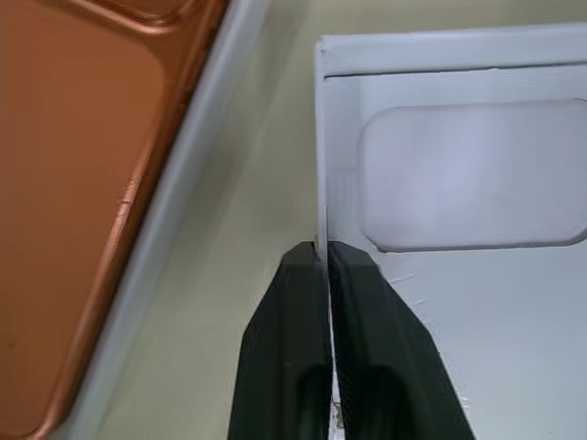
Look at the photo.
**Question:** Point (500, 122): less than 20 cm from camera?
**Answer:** Yes.

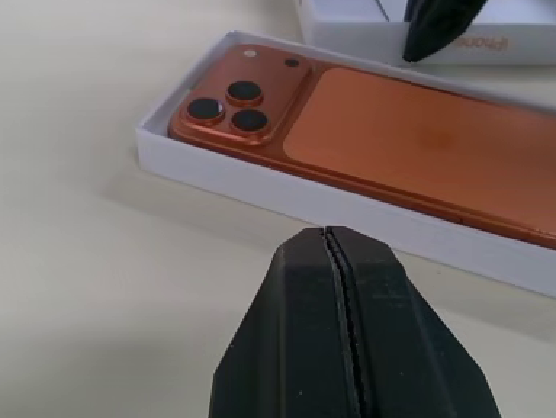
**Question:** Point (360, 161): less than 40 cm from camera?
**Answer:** Yes.

